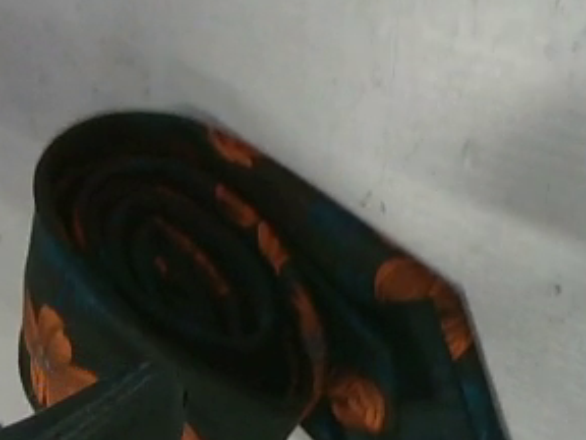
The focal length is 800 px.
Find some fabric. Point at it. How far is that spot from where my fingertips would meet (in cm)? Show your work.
Where the fingertips would meet: at (384, 338), depth ≈ 14.9 cm
Fabric: at (186, 255), depth ≈ 20.8 cm
Forward = object depth - fingertip depth = 20.8 - 14.9 = 5.9 cm
Right of the fingertips ≈ -5.3 cm
Down from the fingertips ≈ -1.4 cm
Straight-line distance = √(forward² + right² + down²) = √(5.9² + (-5.3)² + (-1.4)²) = 8.1 cm
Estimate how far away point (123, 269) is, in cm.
19.6
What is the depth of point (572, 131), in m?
0.169
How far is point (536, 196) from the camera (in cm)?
18.0
